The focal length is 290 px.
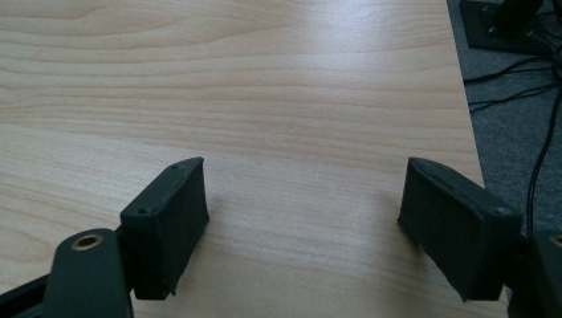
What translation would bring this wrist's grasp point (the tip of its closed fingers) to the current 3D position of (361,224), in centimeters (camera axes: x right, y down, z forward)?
(2.1, 1.6, -0.5)

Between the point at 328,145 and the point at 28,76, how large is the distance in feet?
0.495

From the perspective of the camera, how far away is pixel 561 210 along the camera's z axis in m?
0.818

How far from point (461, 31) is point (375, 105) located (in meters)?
1.379

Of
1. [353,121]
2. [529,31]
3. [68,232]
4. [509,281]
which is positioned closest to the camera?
[509,281]

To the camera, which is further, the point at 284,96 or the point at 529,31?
the point at 529,31

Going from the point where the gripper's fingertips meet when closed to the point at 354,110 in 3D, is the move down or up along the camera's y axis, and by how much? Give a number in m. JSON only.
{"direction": "up", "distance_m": 0.031}

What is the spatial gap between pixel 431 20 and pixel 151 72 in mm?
157

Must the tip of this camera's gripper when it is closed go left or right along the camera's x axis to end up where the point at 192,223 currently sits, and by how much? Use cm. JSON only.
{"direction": "left", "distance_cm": 3.4}

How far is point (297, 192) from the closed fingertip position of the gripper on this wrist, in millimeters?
5

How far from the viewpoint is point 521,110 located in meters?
0.995

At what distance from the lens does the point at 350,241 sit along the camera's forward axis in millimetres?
104

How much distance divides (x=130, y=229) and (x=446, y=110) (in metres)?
0.136

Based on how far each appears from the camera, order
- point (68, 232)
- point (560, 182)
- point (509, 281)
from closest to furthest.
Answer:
point (509, 281) < point (68, 232) < point (560, 182)

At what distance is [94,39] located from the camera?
155 millimetres

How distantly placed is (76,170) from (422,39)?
18.1cm

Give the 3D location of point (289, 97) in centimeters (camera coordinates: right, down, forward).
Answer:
(0.5, -3.0, 13.6)

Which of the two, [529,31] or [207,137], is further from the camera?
[529,31]

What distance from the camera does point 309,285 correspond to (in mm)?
97

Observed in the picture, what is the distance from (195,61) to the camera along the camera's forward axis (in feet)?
0.484

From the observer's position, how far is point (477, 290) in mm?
66

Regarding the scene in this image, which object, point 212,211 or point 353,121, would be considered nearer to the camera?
point 212,211

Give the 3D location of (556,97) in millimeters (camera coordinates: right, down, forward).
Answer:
(986, -222, 1021)

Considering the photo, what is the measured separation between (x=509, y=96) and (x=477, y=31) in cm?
31.1

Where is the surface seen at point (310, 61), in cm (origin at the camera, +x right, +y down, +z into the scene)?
(1.6, -5.1, 14.8)

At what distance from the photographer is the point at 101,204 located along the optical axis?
0.362 feet

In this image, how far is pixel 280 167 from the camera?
0.389 ft
